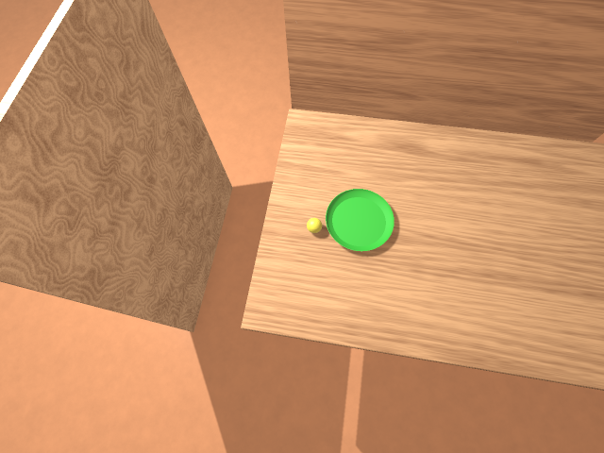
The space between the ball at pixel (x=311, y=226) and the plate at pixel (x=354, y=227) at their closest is 12 millimeters.
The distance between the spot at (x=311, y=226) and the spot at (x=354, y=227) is 130 millimeters.
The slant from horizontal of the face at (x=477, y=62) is 90 degrees.
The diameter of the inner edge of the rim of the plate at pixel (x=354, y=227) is 196 millimeters.
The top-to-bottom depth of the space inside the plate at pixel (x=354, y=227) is 17 millimeters.
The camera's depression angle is 68 degrees.
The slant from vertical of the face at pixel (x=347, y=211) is 90 degrees.
